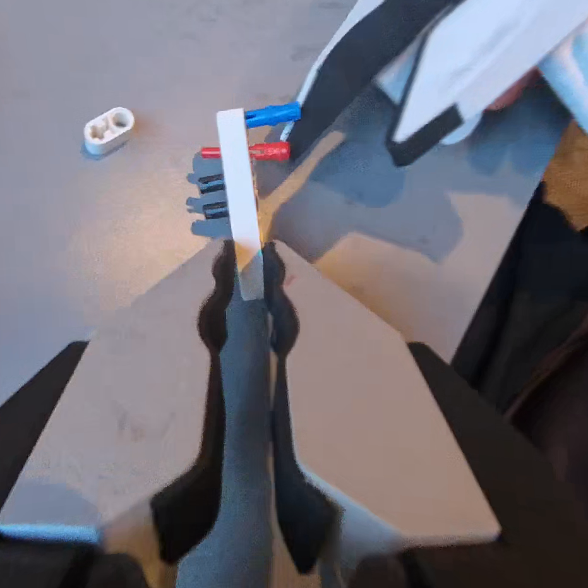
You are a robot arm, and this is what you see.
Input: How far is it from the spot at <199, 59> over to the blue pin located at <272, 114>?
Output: 4.4cm
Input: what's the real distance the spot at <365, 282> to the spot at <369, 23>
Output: 7.9cm
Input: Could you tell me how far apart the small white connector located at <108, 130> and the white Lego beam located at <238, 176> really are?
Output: 4.1cm
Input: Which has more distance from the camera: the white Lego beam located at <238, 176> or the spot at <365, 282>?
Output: the spot at <365, 282>
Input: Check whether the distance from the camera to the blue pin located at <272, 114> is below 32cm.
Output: yes
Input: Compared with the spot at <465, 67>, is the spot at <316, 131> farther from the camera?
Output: yes
